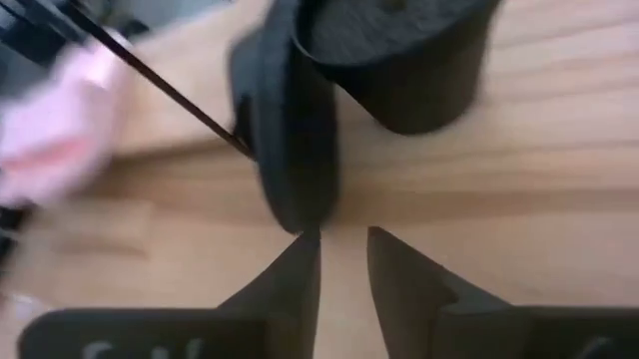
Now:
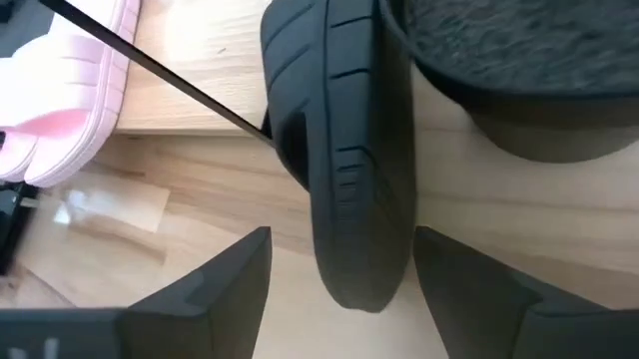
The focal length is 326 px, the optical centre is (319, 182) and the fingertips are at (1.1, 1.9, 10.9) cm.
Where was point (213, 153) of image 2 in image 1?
[189, 168]
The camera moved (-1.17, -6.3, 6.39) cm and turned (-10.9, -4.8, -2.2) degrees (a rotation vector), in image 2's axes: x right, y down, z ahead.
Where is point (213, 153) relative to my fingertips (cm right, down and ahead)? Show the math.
Match in image 1: (189, 168)
Lens distortion: small
Without the rotation = (189, 168) rotated by (10.9, 4.8, 2.2) degrees = (218, 101)
Shift in y = 101 - 153 = -52 px
Pixels from centre = 101 - 182 = -81 px
Depth = (focal length × move down - pixels from centre × move ahead) / shift = (326 × (-6.3) - (-81) × 6.39) / (-52) = (-2053.8 - (-517.59)) / (-52) = -1536.21 / (-52) = 29.5 cm
Right of the camera = (x - centre x) × depth / focal length = (213 - 319) × 29.5 / 326 = -9.6 cm
Down from the camera = (y - centre y) × depth / focal length = (153 - 182) × 29.5 / 326 = -2.6 cm
Offset = (right, down, depth) - fingertips = (-9.6, -2.6, 29.5) - (1.1, 1.9, 10.9) = (-10.7, -4.5, 18.6) cm
Between the fingers? no
